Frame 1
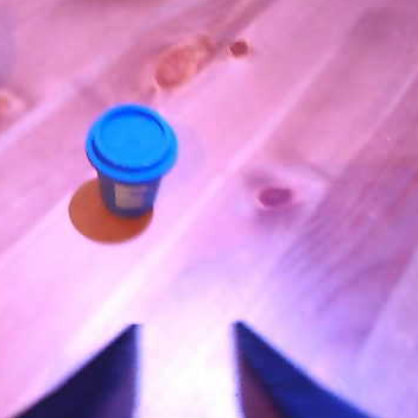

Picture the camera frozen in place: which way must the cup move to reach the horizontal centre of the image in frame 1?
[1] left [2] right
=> [2]
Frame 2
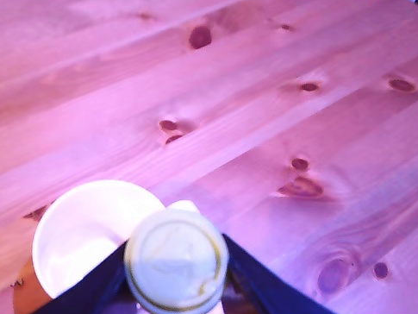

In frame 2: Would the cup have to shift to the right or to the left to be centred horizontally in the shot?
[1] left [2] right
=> [2]
